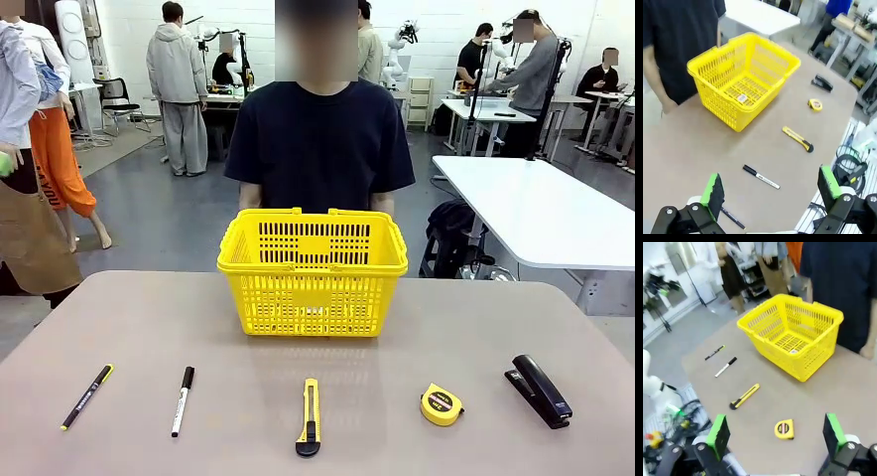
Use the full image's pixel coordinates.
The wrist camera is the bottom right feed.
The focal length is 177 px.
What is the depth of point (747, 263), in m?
2.577
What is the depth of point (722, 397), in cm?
70.3
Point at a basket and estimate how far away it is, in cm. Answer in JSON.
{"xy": [791, 335], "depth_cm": 83.7}
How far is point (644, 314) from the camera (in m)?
3.016
